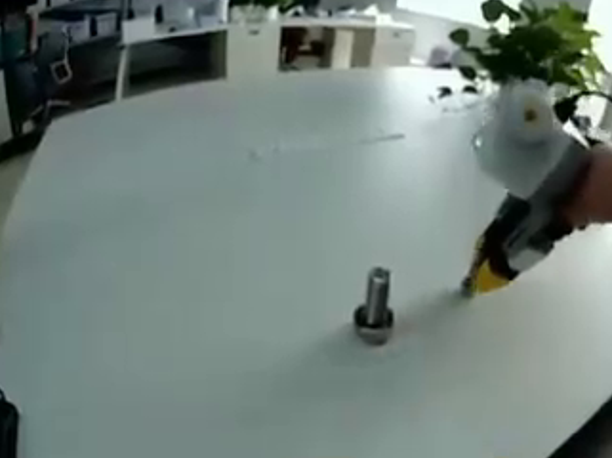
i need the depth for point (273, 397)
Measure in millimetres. 296 millimetres.
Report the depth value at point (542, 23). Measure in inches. 32.3 inches.
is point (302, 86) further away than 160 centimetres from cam No.
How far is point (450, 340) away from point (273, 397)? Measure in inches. 6.5 inches.
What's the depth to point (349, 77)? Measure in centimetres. 118.1 centimetres.
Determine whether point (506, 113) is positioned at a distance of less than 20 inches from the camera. Yes.
